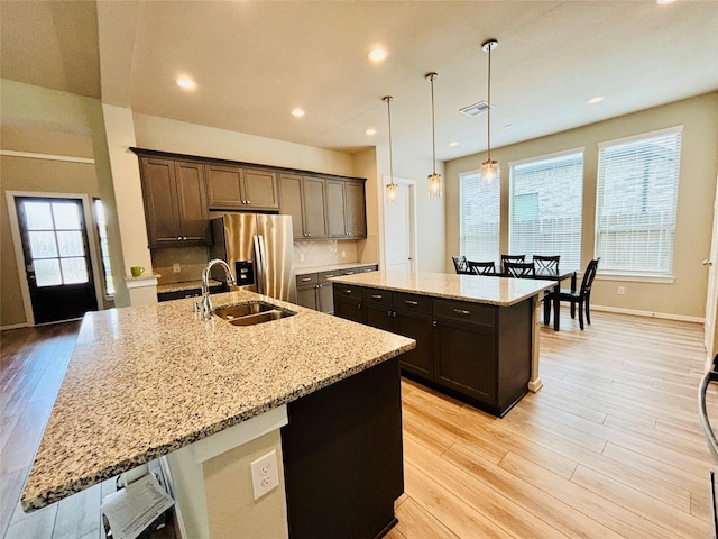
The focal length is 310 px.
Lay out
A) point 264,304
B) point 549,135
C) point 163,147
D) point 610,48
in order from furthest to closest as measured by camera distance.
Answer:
point 549,135 → point 163,147 → point 610,48 → point 264,304

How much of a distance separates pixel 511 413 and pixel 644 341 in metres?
2.45

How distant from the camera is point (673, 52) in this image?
9.11ft

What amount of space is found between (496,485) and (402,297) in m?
1.45

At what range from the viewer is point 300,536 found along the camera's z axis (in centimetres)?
110

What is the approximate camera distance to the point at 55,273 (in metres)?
5.68

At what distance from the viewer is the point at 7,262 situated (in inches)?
205

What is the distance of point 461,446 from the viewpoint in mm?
1964

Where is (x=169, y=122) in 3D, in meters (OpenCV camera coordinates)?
(-2.33, -1.80, 3.77)

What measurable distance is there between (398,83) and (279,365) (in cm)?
308

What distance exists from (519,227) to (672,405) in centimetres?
385

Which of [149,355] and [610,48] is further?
[610,48]

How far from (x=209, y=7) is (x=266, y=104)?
1492 millimetres

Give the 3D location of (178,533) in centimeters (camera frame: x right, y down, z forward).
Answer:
(-81, 118, 137)

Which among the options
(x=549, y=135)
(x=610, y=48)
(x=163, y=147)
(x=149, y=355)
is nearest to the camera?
(x=149, y=355)

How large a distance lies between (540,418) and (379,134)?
4.06 m

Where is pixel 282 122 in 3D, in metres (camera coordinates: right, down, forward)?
(-1.01, -1.93, 4.02)

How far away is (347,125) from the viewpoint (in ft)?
13.7

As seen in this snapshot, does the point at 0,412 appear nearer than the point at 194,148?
Yes

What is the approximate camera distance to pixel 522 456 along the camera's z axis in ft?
6.07

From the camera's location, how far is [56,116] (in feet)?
10.0

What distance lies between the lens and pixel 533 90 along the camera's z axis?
134 inches
